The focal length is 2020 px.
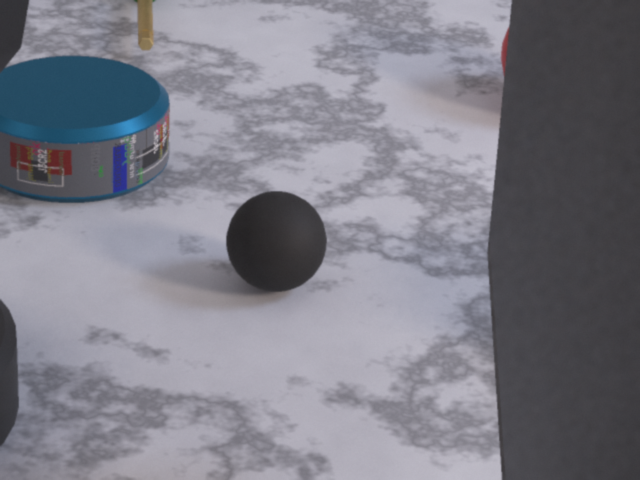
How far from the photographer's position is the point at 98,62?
904 mm

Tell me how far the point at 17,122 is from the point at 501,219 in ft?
0.989

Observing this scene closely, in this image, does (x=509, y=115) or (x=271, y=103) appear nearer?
(x=509, y=115)

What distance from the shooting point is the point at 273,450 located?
70.3cm

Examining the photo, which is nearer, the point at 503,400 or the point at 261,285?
the point at 503,400

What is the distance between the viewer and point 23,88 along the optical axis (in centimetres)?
87.5

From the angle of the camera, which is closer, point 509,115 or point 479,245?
point 509,115

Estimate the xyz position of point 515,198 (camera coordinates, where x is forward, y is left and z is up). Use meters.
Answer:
(0.561, -0.054, 0.012)

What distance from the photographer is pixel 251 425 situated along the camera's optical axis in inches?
28.20

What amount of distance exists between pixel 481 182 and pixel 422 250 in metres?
0.071

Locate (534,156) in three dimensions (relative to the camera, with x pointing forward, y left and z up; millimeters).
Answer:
(509, -54, 21)

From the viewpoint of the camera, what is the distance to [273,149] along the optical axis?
2.997 feet

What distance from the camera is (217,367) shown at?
74.9cm

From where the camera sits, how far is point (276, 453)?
0.702 meters

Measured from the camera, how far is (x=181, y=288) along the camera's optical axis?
799mm

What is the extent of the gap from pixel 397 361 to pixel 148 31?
299 millimetres

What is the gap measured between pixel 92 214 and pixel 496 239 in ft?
0.890

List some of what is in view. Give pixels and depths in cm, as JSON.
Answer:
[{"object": "can", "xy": [81, 129], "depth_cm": 84.3}]
